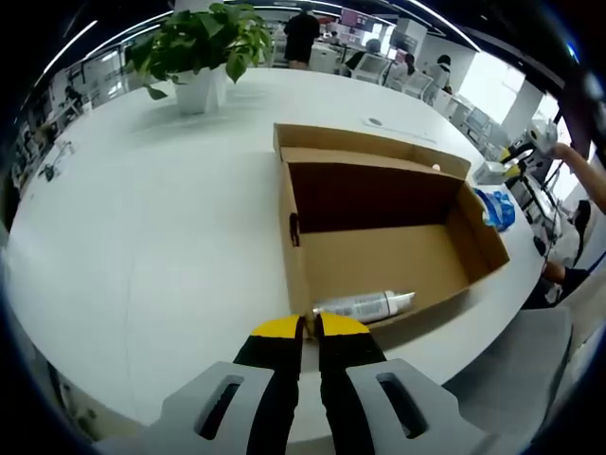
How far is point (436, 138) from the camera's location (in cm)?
56.5

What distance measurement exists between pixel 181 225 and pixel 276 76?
0.76 m

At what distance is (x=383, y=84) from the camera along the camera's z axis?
2.37 metres

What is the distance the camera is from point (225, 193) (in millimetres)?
262

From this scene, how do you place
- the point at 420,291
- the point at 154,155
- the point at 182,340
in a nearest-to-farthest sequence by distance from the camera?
the point at 182,340 < the point at 420,291 < the point at 154,155

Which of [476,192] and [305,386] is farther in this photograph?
[476,192]

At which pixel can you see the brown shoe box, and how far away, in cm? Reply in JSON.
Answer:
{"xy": [379, 256], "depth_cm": 24.6}

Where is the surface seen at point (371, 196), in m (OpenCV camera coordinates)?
(0.077, -0.036, 0.242)

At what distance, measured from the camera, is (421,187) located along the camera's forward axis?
246mm

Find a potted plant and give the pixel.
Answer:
(204, 52)

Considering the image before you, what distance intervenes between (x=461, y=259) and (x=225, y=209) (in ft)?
1.24

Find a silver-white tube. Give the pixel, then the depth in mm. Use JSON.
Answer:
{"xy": [365, 305], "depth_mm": 178}

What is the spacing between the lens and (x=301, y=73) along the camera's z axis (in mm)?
737

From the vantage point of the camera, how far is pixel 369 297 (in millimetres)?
185

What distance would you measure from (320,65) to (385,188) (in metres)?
3.03

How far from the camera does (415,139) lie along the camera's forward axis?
1.644ft

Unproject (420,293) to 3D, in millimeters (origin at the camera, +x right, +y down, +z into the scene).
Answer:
(145, 89, 223)

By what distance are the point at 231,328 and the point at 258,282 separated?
0.06m

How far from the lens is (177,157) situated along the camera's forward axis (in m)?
0.29

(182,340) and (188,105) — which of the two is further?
(188,105)
